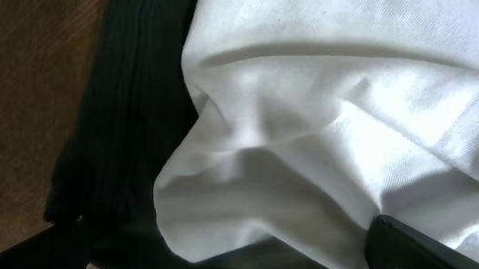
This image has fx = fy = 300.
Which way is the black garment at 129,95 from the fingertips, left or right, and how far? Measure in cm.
3.4 cm to the left
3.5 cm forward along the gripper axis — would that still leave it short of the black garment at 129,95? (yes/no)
no
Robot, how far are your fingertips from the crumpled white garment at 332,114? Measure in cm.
4.8 cm
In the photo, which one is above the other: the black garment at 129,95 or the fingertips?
the black garment at 129,95
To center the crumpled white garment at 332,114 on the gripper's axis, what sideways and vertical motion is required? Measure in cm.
3.0 cm to the right, then 3.7 cm up
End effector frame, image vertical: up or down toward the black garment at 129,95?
up
